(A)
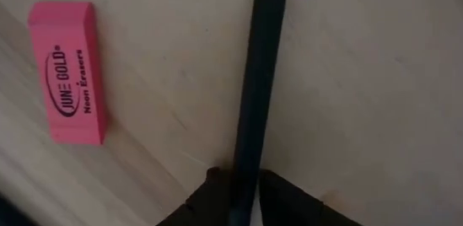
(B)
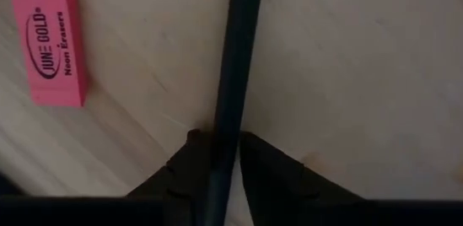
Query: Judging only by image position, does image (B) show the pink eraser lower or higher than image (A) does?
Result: Higher.
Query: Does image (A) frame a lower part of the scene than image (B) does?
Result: No.
